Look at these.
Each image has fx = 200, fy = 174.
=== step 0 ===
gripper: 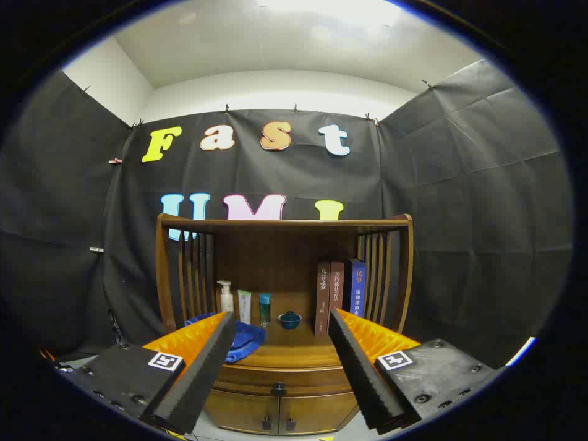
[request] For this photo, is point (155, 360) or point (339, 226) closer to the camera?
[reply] Point (155, 360).
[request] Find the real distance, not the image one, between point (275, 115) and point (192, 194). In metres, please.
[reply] 0.801m.
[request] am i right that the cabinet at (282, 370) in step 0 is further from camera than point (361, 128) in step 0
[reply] No.
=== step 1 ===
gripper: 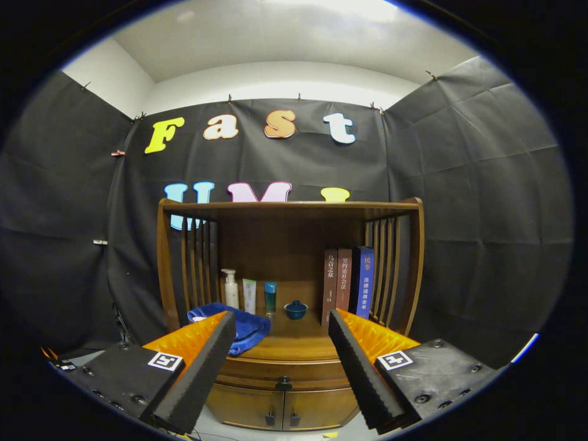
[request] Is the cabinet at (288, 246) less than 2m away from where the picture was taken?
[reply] Yes.
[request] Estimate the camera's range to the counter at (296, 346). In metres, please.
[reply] 0.398m.
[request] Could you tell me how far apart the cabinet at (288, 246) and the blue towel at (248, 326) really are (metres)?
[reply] 0.354m.
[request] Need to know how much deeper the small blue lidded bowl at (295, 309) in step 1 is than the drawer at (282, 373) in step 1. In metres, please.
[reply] 0.253m.
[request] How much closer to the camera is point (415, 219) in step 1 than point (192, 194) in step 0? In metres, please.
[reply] 0.680m.
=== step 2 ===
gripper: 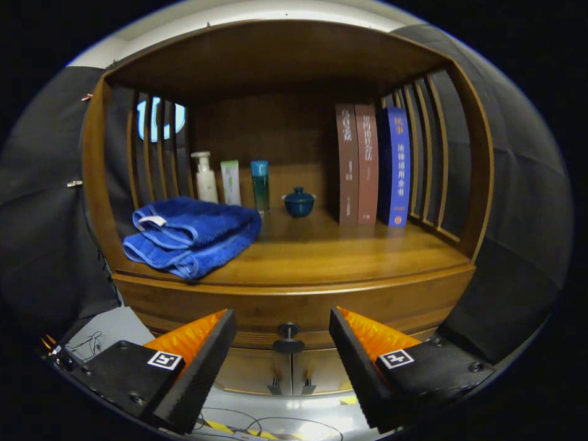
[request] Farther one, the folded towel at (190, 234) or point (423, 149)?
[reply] Point (423, 149).
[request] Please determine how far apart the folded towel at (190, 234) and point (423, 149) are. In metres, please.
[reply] 0.420m.
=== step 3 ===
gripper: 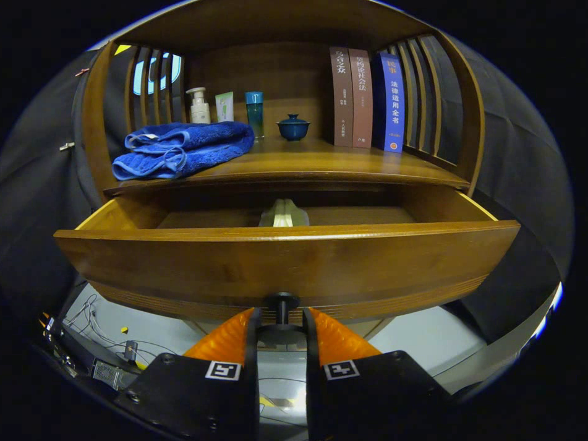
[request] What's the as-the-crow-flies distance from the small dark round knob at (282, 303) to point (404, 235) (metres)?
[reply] 0.094m.
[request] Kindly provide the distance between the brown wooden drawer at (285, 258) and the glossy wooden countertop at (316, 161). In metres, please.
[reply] 0.171m.
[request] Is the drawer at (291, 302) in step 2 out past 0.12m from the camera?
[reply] Yes.
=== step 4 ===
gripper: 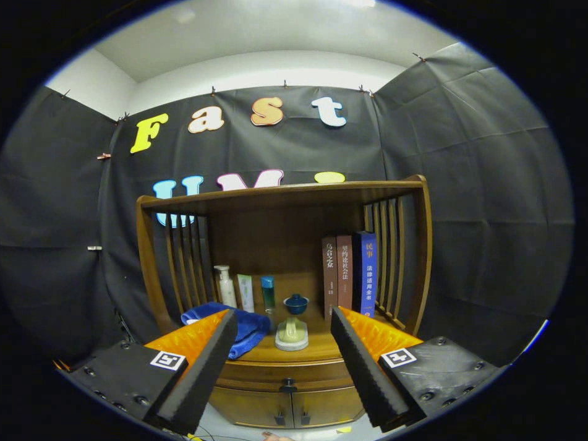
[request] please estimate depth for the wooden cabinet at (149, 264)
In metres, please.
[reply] 0.315m.
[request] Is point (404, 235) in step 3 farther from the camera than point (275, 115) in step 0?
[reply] No.
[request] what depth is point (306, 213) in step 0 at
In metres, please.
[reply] 1.071m.
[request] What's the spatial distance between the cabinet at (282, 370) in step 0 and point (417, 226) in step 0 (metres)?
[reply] 0.953m.
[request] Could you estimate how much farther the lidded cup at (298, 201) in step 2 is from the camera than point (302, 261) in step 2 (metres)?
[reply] 0.157m.
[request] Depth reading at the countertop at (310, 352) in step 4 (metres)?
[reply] 0.338m.
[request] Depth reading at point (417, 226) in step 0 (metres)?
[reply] 0.913m.
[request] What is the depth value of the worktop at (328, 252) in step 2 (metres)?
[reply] 0.270m.
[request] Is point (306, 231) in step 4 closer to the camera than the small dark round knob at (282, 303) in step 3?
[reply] No.
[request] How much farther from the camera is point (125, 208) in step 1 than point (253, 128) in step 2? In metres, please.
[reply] 0.512m.
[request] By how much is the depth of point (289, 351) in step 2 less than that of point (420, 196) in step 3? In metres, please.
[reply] 0.112m.
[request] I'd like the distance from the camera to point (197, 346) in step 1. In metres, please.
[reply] 0.081m.
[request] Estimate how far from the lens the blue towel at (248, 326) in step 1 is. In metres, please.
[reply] 0.412m.
